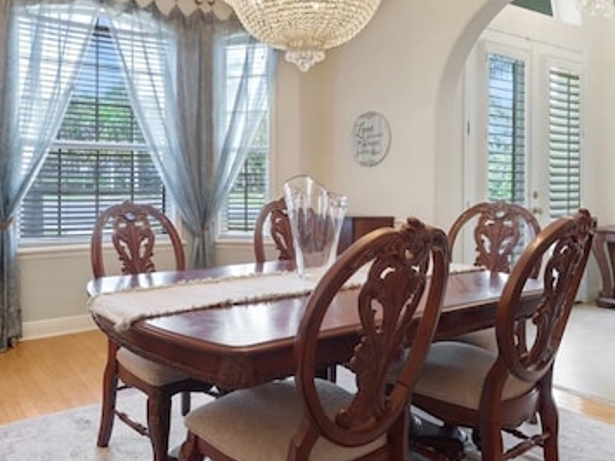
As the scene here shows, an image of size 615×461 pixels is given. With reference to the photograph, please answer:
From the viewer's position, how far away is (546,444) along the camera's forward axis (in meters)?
2.08

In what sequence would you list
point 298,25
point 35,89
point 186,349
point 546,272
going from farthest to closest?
point 35,89 → point 298,25 → point 546,272 → point 186,349

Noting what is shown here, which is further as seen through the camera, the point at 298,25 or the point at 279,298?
the point at 298,25

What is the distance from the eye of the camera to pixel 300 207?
2078 millimetres

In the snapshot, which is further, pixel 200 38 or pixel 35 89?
pixel 200 38

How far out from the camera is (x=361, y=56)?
436cm

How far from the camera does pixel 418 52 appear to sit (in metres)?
3.92

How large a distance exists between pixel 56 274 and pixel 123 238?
178 cm

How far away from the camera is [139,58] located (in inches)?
159

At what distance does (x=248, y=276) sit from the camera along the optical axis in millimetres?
2257

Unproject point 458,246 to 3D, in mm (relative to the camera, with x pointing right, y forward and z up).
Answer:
(1124, 4370, -122)

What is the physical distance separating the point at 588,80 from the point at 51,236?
537 cm

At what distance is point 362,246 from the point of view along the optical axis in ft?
3.92

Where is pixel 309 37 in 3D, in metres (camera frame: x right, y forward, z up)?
(-0.01, 2.38, 0.86)

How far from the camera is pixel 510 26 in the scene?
505 cm

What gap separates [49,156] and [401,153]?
265cm

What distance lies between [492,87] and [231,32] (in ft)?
7.59

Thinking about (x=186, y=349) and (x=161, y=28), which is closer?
(x=186, y=349)

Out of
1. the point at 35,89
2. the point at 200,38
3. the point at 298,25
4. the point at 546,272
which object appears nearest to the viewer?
the point at 546,272

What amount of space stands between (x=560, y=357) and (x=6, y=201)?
3.96m

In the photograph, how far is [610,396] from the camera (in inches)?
129

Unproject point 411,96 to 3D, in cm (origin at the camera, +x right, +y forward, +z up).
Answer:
(72, 399, 97)

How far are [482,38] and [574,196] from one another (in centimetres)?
194
